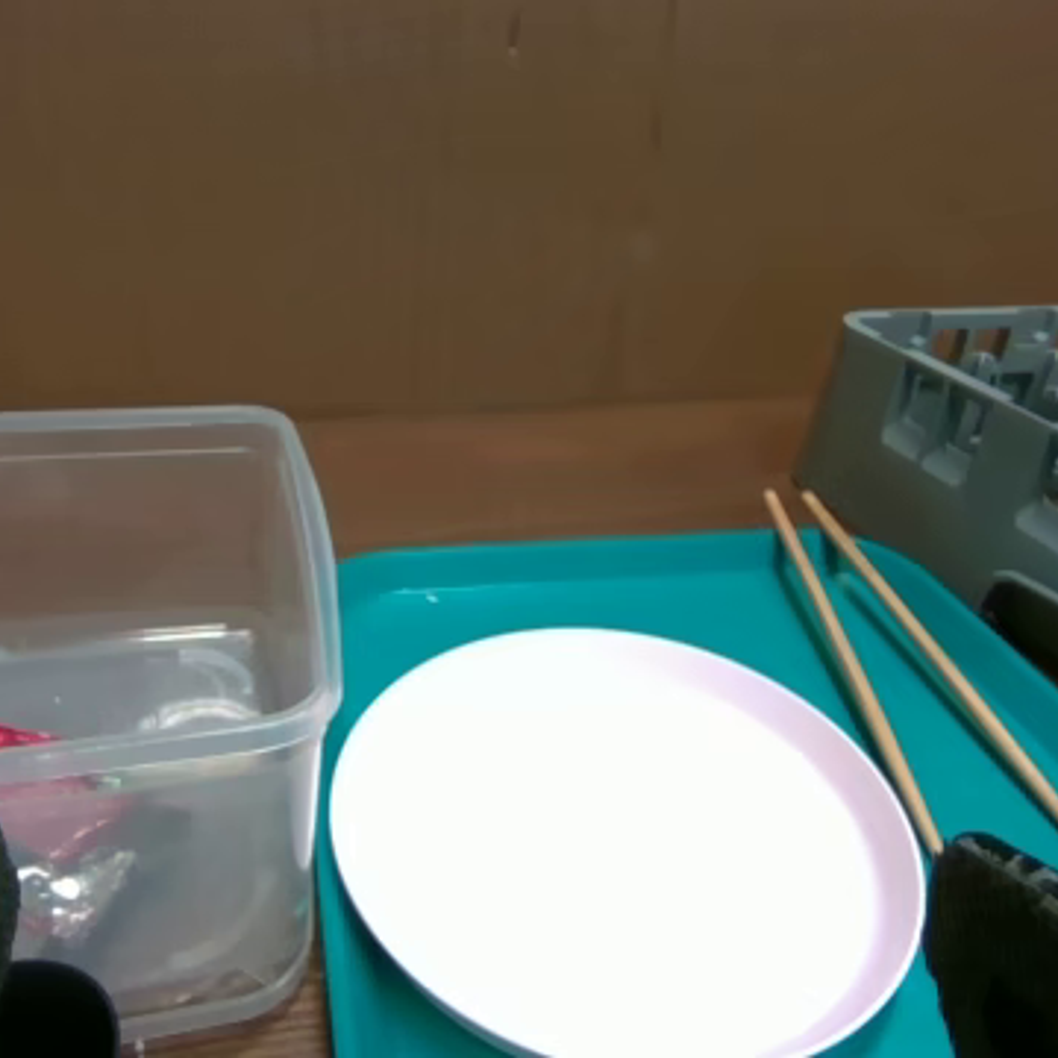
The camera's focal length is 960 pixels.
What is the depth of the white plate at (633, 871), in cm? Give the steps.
Real span ≈ 18.6 cm
Opposite edges: (333, 843), (912, 843)
Apparent span = 912 - 333 = 579 px
Distance = focal length · real span / apparent span = 960 · 18.6 / 579 = 30.8 cm
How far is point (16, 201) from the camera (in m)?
0.51
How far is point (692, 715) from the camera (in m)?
0.36
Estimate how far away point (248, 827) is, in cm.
21.9
